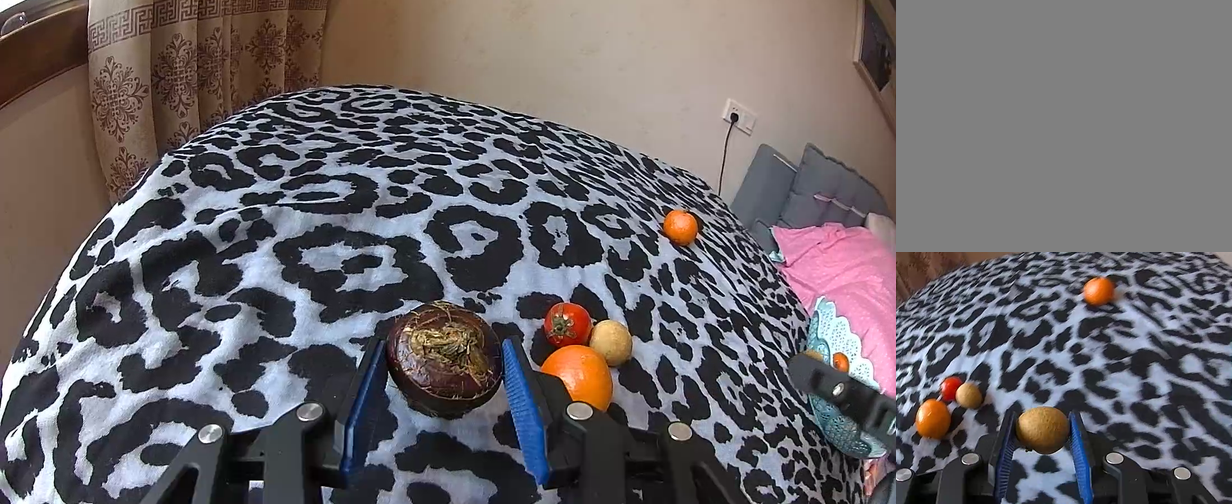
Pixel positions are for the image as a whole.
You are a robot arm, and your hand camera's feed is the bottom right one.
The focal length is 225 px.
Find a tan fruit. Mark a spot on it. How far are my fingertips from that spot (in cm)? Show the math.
Where the fingertips would meet: pixel (1042, 423), depth ≈ 12.9 cm
Tan fruit: pixel (1042, 429), depth ≈ 10.6 cm
Ahead = object depth - fingertip depth = 10.6 - 12.9 = -2.3 cm
Right of the fingertips ≈ 0.0 cm
Down from the fingertips ≈ -0.3 cm
Distance = √(ahead² + right² + down²) = √((-2.3)² + 0.0² + (-0.3)²) = 2.3 cm
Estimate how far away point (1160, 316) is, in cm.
24.1
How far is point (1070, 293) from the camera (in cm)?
31.5
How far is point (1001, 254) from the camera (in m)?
1.150
